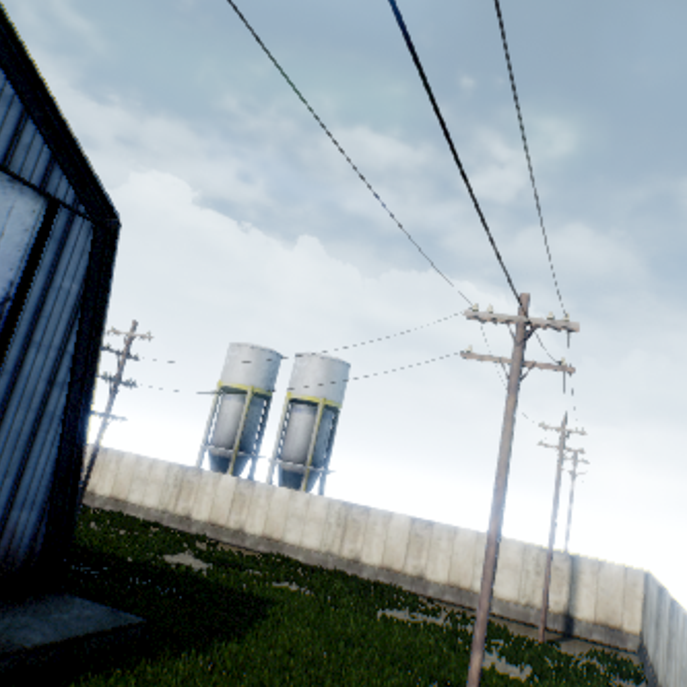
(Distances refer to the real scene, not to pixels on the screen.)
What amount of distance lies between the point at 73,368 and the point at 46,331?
1.56 meters

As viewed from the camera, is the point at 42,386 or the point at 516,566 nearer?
the point at 42,386

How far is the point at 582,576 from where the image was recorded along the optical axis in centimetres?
3373

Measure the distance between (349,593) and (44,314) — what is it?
20.7 m

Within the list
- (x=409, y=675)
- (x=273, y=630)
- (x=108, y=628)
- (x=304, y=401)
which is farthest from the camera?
(x=304, y=401)

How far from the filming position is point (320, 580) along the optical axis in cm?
3278

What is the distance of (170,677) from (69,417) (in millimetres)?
8095

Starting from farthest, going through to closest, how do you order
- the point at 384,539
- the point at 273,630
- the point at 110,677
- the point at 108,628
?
the point at 384,539 → the point at 273,630 → the point at 108,628 → the point at 110,677

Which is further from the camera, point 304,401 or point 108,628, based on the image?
point 304,401

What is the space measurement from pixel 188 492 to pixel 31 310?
25657 mm

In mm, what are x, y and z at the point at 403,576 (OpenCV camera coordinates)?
(3323, 12100, 36753)

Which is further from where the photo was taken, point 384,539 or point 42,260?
point 384,539

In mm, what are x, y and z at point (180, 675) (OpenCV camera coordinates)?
(-3771, 7675, 16903)

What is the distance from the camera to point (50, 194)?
18.4 metres

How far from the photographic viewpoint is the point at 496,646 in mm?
27302

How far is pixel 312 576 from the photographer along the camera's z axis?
3293cm

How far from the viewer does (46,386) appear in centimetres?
1962

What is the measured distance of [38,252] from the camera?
18.2m

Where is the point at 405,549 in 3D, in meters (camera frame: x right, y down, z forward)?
(3.47, 10.83, 37.06)

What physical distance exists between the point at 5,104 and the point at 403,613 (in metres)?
25.9

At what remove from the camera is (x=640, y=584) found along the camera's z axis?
32.8m

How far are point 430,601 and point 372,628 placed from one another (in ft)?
32.1

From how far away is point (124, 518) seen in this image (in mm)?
40799
